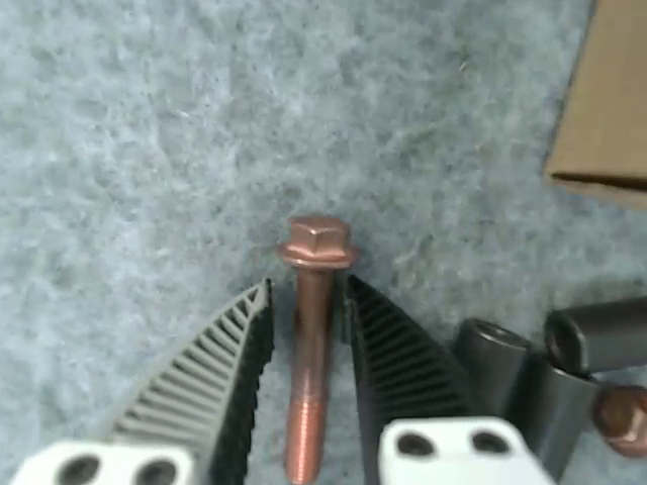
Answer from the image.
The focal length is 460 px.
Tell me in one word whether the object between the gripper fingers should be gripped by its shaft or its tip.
Shaft
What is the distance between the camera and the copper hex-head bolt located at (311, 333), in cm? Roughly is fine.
11 centimetres
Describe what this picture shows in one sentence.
A copper-coloured flanged bolt lies between two ribbed gripper fingers on a mottled grey surface, with dark metal cylinders, another copper-coloured piece and some brown cardboard to the right.
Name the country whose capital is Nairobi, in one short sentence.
Nairobi is the capital of Kenya.
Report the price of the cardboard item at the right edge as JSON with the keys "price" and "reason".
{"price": null, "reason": "The price can't be told from the photo."}
